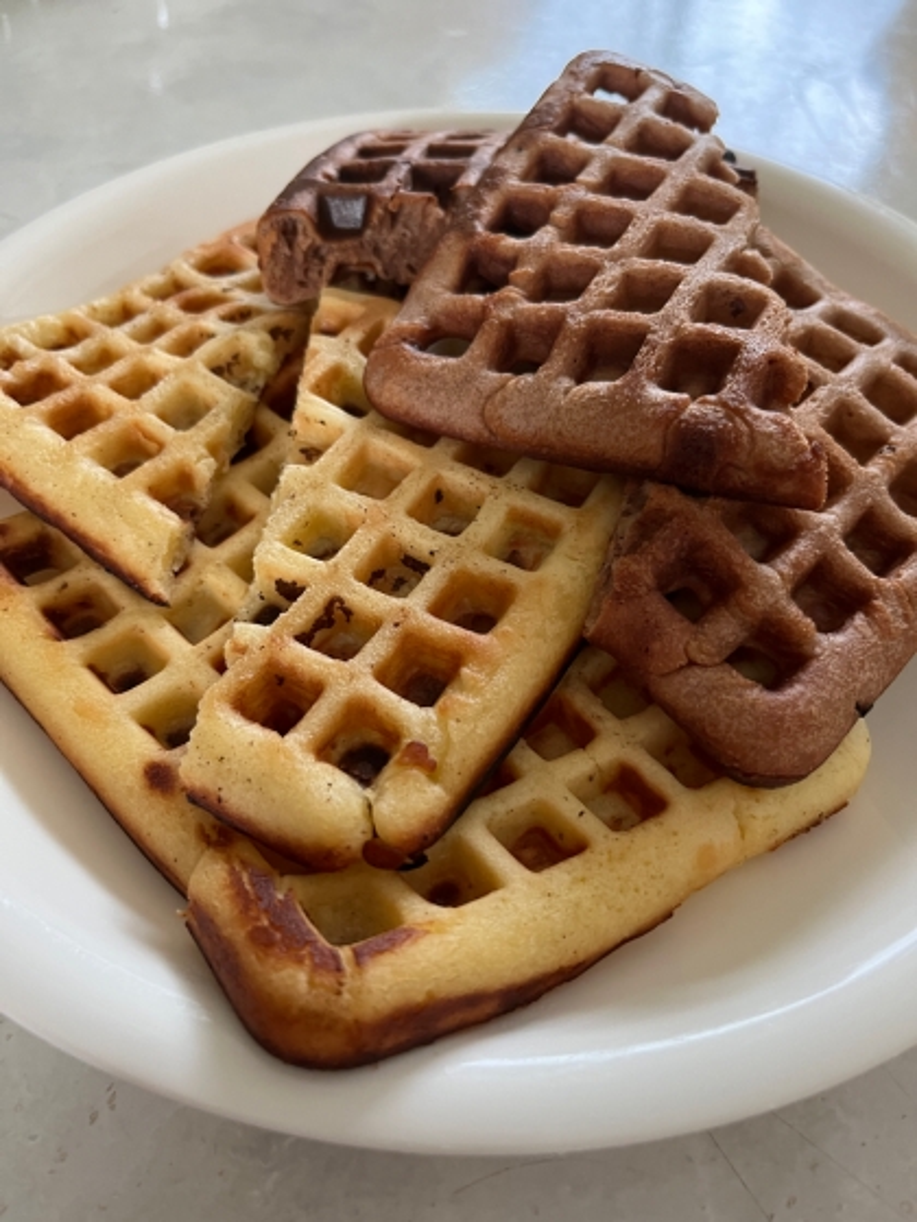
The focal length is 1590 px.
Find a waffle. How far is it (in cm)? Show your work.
Pixel: (496, 880)
Edges: (234, 998), (863, 729)
Apparent span = sqrt((863 - 234)**2 + (998 - 729)**2) = 684 px
True span ~ 12.5 cm
Depth = focal length * true span / apparent span = 1590 * 12.5 / 684 = 29.1 cm
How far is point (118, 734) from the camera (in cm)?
31.8
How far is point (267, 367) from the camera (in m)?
0.382
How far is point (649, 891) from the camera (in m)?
0.294
